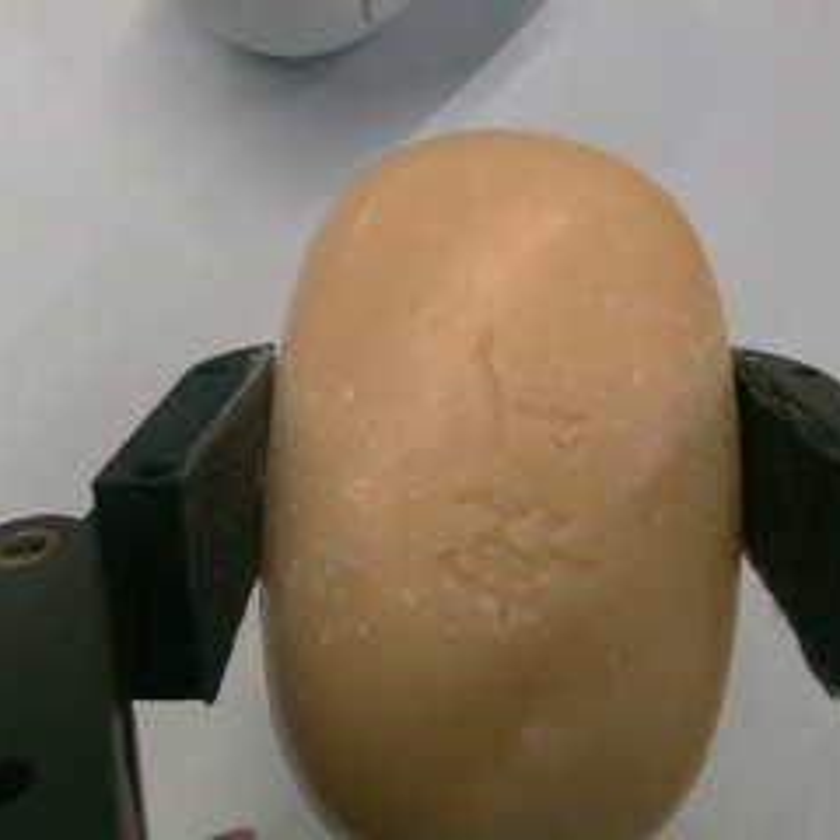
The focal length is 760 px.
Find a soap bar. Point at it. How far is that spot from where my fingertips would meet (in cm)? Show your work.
Where the fingertips would meet: pixel (485, 387), depth: about 10.8 cm
Soap bar: pixel (498, 565), depth: about 7.6 cm
Forward = object depth - fingertip depth = 7.6 - 10.8 = -3.2 cm
Right of the fingertips: about 0.0 cm
Down from the fingertips: about 1.9 cm
Total distance = sqrt(forward^2 + right^2 + down^2) = sqrt((-3.2)^2 + 0.0^2 + 1.9^2) = 3.7 cm
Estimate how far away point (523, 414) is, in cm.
7.9
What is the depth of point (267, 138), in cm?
21.7
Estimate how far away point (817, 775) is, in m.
0.174
